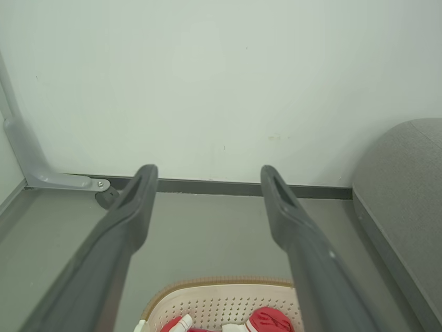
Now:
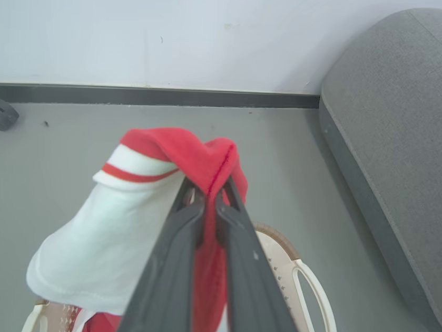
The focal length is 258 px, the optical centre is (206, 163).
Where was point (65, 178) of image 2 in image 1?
[147, 245]
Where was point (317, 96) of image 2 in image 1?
[350, 189]
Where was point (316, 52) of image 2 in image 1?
[343, 154]
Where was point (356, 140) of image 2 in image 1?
[385, 222]
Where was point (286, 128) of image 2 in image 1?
[326, 215]
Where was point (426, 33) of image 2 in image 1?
[423, 138]
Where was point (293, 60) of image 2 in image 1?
[324, 160]
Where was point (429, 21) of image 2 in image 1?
[425, 129]
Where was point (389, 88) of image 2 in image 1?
[402, 179]
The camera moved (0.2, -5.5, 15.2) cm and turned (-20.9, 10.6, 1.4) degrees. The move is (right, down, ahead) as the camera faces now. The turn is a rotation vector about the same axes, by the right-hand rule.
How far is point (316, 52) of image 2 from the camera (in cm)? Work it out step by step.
Same point in image 1: (343, 154)
Lens distortion: small
With the camera's turn undone = (343, 154) rotated by (20.9, -10.6, -1.4) degrees = (293, 56)
Shift in x = 293 - 316 = -23 px
Pixels from centre = 293 - 206 = 87 px
Depth = (focal length * move right - pixels from centre * move ahead) / shift = (258 * 0.2 - 87 * 15.2) / (-23) = (51.6 - 1322.4) / (-23) = -1270.8 / (-23) = 55.3 cm
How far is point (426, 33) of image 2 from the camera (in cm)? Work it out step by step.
Same point in image 1: (423, 138)
Lens distortion: too large to triangulate
Depth by eye ~ 39.3 cm
